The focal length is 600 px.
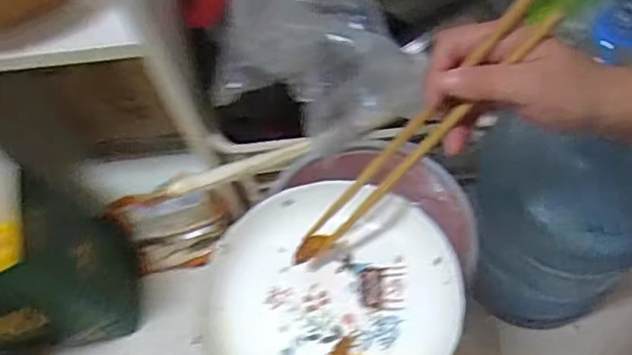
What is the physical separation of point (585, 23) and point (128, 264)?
2.314 feet

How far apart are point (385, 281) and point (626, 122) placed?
202 millimetres

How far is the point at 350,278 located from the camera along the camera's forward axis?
1.501 feet

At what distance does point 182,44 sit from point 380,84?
215 mm

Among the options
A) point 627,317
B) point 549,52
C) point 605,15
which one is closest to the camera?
point 549,52

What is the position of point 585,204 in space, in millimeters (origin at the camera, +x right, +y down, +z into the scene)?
(269, 27, 586)

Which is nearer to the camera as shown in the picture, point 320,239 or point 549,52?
point 549,52

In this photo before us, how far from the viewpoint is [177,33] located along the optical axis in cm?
62.7

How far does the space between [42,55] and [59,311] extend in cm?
31.4

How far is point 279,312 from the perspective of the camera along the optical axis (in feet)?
1.489

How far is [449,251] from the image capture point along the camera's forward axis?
0.437 metres

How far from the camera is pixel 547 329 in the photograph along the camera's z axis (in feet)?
2.749

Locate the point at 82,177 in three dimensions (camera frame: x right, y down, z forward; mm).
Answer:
(-358, 0, 942)

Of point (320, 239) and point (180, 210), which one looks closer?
point (320, 239)

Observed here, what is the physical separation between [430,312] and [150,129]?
584 millimetres

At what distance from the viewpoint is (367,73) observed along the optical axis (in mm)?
580

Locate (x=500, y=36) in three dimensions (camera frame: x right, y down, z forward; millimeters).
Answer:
(108, -83, 348)

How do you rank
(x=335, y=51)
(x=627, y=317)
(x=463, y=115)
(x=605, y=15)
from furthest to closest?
(x=627, y=317) > (x=605, y=15) > (x=335, y=51) > (x=463, y=115)

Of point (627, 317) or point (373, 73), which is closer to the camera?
point (373, 73)

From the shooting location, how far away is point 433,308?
1.416 feet

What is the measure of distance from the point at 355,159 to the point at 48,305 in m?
0.393

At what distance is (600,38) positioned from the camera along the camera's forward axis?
0.706m

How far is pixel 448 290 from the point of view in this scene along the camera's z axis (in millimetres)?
430
